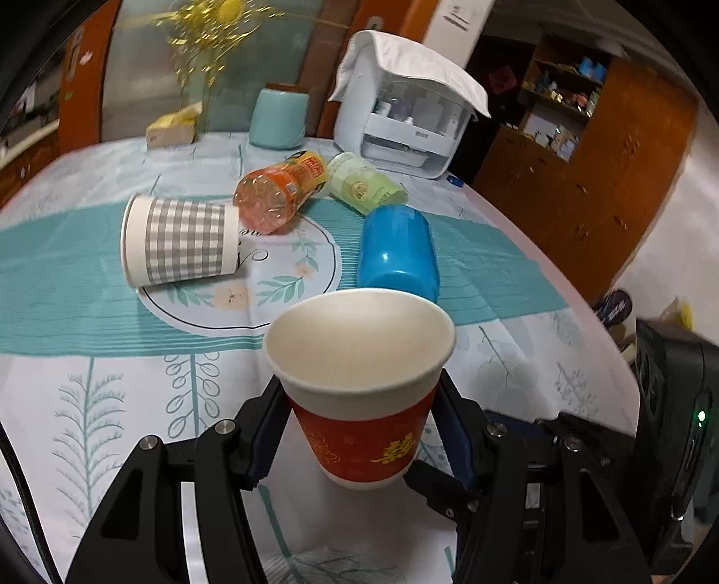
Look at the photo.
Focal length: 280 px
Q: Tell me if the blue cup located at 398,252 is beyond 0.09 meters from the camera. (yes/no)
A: Yes
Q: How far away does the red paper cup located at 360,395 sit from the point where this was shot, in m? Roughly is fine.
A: 0.07
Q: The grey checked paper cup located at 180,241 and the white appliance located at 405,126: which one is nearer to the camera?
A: grey checked paper cup
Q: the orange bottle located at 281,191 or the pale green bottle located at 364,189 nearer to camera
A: orange bottle
